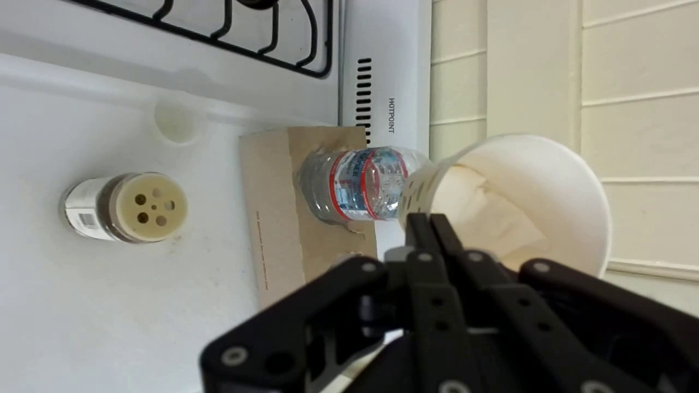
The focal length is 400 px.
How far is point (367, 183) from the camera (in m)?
0.32
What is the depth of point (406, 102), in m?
0.51
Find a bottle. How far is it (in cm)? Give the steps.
Position in the image: (353, 180)
Edges: (362, 149), (367, 220)
Size in the image = sqrt((367 - 362)^2 + (220 - 149)^2) = 71 px
True size: about 6.0 cm
Depth = focal length * true size / size in the image = 400 * 6.0 / 71 = 33.8 cm
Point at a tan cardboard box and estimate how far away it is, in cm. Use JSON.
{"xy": [299, 244], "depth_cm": 34.9}
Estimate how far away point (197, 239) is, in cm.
36.3
